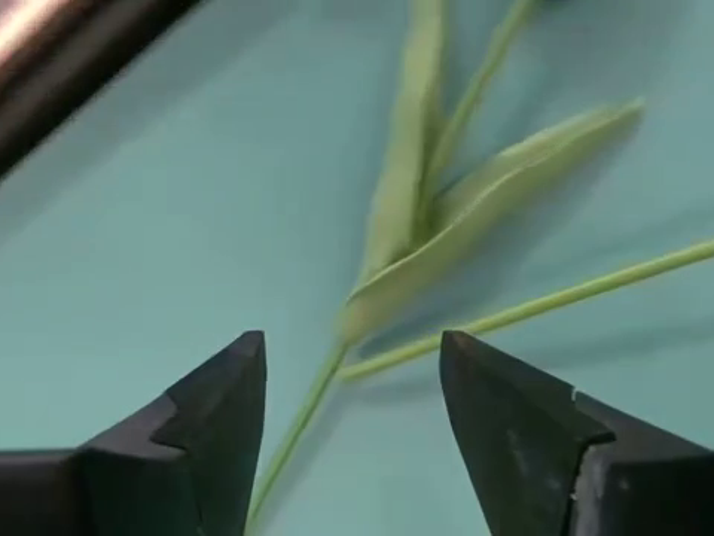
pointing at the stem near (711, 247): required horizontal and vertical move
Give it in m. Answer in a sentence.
The gripper is lined up with the stem near (711, 247) once it moves 0.096 m to the right and 0.015 m up.
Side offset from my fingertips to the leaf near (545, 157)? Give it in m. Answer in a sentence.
The sideways correction needed to align the end effector with the leaf near (545, 157) is 0.052 m to the right.
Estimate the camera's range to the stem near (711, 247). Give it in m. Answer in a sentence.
From the lens, the stem near (711, 247) is about 0.130 m away.
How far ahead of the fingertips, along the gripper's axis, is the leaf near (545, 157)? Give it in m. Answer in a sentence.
The approach depth from the fingertips to the leaf near (545, 157) is about 0.040 m.
